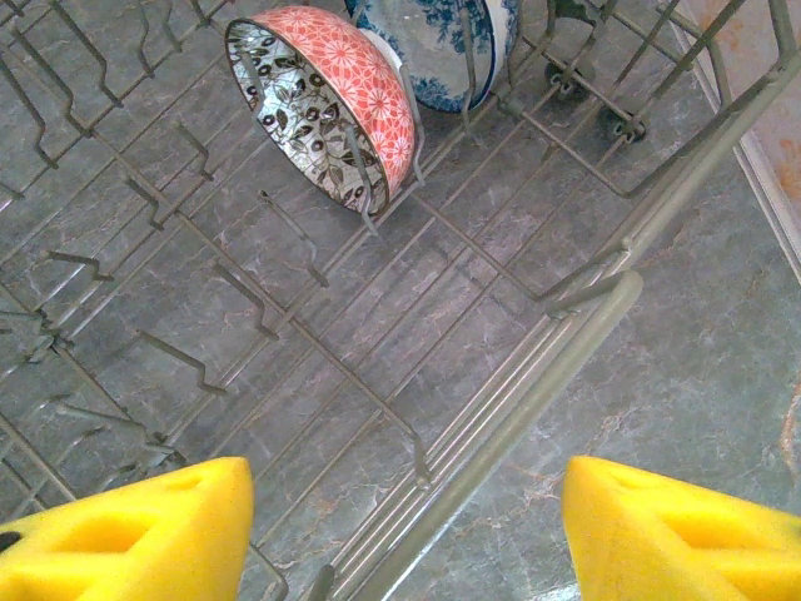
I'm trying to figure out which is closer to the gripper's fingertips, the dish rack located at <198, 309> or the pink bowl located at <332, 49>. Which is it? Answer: the pink bowl
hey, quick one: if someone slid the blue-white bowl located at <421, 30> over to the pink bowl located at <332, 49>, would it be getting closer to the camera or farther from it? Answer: closer
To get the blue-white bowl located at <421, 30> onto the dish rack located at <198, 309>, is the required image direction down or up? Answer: down
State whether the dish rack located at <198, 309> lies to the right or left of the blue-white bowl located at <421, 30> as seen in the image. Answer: left
